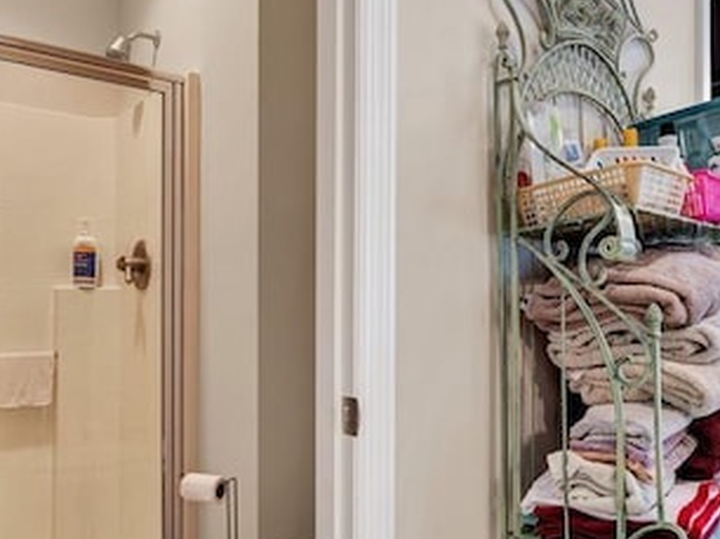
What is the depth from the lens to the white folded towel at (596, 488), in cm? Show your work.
Edge pixels: (547, 471), (656, 505)
Real size parallel to the image plane ≈ 17.5 cm
Size in pixels = √((656 - 547)² + (505 - 471)²) = 114 px
Focal length ≈ 670 px
Depth = focal length × real size / size in pixels = 670 × 17.5 / 114 = 102.9 cm
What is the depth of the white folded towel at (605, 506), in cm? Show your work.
Edge pixels: (527, 492), (690, 503)
Real size parallel to the image plane ≈ 25.4 cm
Size in pixels = √((690 - 527)² + (503 - 492)²) = 163 px
Depth = focal length × real size / size in pixels = 670 × 25.4 / 163 = 104.4 cm
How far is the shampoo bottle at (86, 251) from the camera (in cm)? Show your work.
Edge pixels: (85, 221), (84, 289)
Real size parallel to the image plane ≈ 26.1 cm
Size in pixels = √((85 - 84)² + (289 - 221)²) = 68 px
Depth = focal length × real size / size in pixels = 670 × 26.1 / 68 = 257.2 cm
